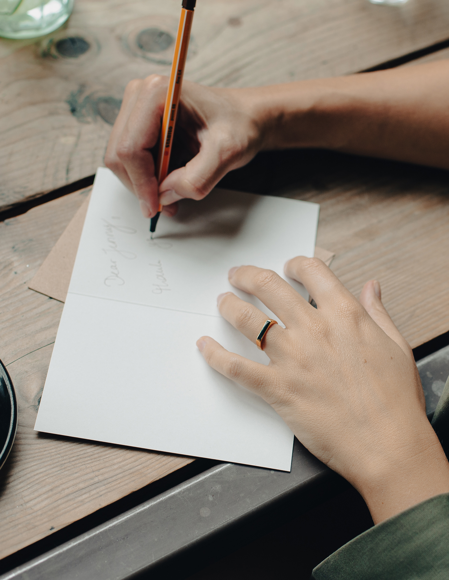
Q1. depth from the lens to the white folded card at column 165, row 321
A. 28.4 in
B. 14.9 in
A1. B

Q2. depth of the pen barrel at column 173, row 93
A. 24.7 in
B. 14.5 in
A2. B

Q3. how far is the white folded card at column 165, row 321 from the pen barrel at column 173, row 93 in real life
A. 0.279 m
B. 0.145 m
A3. B

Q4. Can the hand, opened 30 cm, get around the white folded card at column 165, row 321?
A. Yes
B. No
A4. A

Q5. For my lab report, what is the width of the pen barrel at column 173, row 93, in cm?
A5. 0.8 cm.

